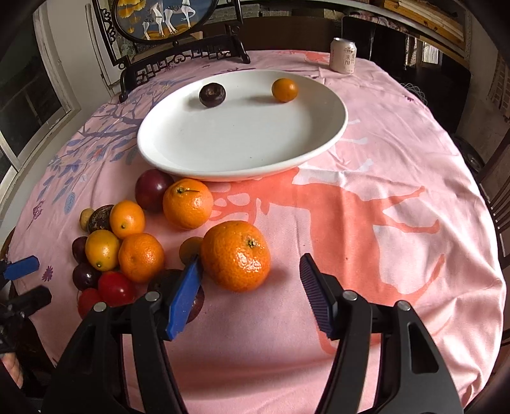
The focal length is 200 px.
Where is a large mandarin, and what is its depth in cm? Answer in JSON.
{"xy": [236, 255], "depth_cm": 10.2}
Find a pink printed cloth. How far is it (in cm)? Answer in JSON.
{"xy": [382, 207], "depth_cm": 14.5}
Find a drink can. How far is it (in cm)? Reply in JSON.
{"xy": [343, 55], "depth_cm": 31.1}
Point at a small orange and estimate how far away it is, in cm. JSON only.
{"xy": [284, 90], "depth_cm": 22.5}
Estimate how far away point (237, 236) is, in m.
0.108
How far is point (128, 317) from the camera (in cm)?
6.3
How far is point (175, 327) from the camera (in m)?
0.065
